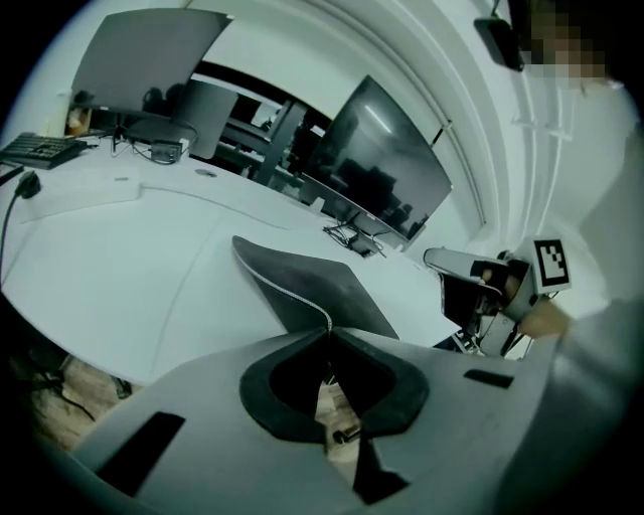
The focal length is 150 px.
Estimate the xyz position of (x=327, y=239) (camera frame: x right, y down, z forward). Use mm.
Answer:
(12, -45, 425)

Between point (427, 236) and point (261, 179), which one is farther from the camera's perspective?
point (427, 236)

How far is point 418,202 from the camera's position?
564 millimetres

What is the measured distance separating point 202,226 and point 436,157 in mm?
746

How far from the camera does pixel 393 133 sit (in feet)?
1.211

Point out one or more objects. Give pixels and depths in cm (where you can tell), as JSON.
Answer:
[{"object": "big dark monitor", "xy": [387, 165], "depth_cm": 43.7}, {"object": "keyboard", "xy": [38, 149]}, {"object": "desk mat", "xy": [313, 286], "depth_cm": 23.3}, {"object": "white desk", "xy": [121, 261]}]

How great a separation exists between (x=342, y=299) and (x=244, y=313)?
0.508ft

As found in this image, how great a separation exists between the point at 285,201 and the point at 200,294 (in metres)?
0.440

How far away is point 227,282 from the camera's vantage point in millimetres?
156

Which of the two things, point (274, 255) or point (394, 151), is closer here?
point (274, 255)

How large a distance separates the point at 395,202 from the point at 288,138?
0.621 metres

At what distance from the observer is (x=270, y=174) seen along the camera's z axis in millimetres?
746

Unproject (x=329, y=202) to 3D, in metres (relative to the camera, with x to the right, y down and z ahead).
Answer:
(0.026, -0.220, 0.606)

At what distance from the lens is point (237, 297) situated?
0.151 meters

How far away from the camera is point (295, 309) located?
17.8 centimetres

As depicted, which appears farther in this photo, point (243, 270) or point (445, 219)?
point (445, 219)

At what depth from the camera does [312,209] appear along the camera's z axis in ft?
1.968

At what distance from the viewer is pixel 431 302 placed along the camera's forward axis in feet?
1.726
